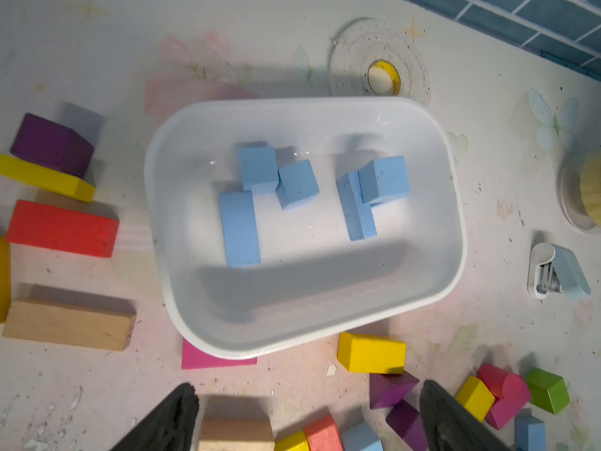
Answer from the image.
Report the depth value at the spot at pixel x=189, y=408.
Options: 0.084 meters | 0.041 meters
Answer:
0.084 meters
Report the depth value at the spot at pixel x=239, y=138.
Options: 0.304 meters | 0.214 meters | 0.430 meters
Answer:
0.214 meters
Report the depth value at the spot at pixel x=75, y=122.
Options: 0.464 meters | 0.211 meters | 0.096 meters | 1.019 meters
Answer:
0.211 meters
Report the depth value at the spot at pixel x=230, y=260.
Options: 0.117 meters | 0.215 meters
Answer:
0.215 meters
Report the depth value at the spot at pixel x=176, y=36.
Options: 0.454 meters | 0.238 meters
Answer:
0.238 meters
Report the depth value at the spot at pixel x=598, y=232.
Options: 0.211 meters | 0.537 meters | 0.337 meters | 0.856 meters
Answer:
0.337 meters
